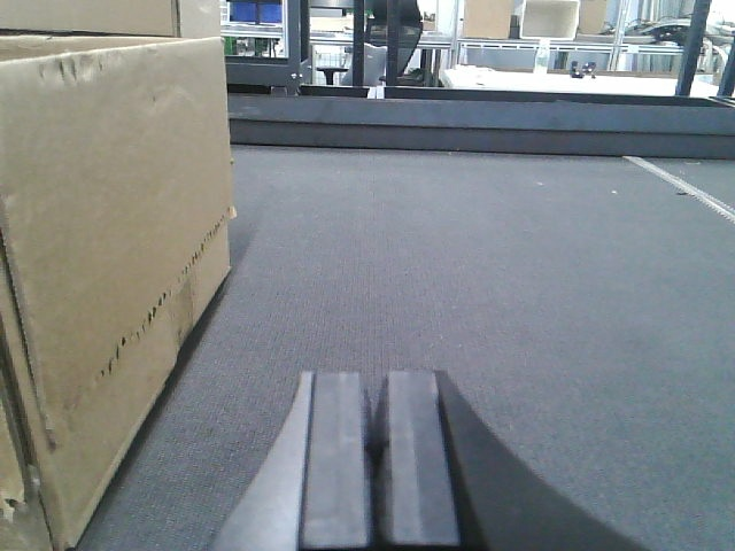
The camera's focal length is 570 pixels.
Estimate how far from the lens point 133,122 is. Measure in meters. 0.282 m
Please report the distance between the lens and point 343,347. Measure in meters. 0.403 m
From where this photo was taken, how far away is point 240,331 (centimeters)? 41.7 cm
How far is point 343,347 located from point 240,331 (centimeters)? 7.8 cm
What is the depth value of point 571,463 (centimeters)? 31.0 cm
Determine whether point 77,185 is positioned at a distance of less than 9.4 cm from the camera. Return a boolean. false
